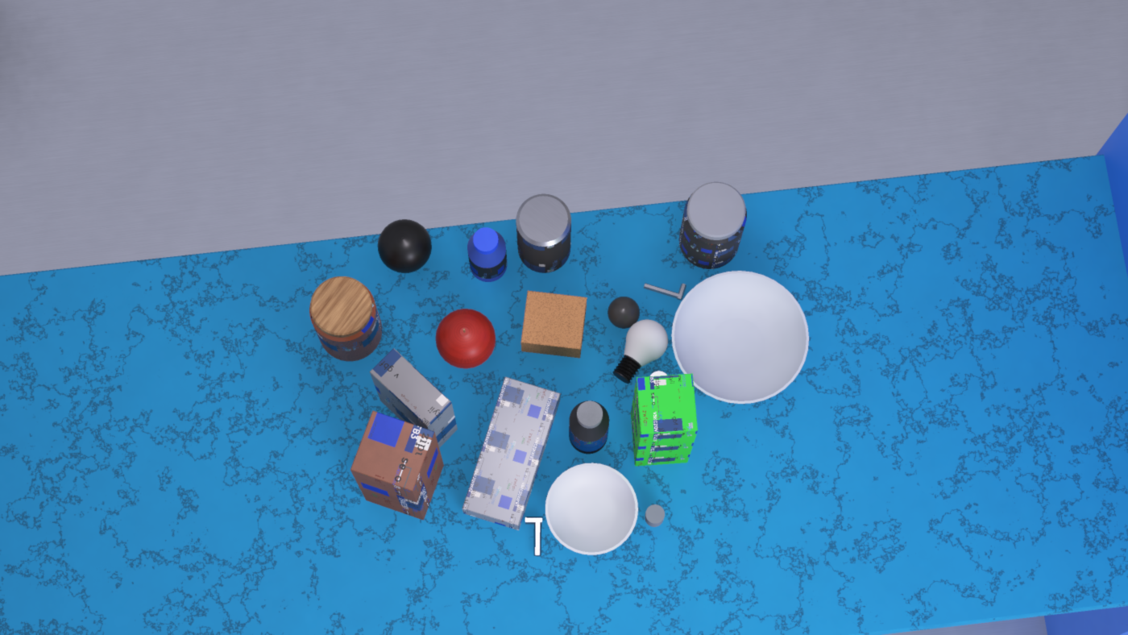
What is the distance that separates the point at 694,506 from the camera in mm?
2515

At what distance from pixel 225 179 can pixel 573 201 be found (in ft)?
1.860

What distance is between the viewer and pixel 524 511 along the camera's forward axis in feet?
8.239

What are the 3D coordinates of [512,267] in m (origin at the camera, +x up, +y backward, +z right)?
(0.063, -2.592, -0.064)

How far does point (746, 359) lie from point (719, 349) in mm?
36

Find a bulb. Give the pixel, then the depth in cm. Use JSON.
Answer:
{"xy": [641, 348], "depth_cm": 251.8}

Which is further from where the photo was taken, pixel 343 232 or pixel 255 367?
pixel 343 232

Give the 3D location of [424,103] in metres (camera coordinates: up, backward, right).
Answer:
(0.351, -3.413, -0.230)

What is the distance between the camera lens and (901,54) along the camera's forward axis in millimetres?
3438

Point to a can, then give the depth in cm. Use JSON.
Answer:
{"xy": [544, 233], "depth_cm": 247.6}

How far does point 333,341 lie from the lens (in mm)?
2462

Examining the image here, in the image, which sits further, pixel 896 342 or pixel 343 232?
pixel 343 232

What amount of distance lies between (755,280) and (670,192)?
84.0cm

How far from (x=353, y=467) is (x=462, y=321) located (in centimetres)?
27.1

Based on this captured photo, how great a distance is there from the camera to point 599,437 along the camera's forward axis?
2450 millimetres

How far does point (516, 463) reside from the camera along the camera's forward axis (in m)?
2.490

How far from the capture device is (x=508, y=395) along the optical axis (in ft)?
8.241

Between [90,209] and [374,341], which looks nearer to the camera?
[374,341]

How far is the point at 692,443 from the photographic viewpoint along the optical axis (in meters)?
2.415
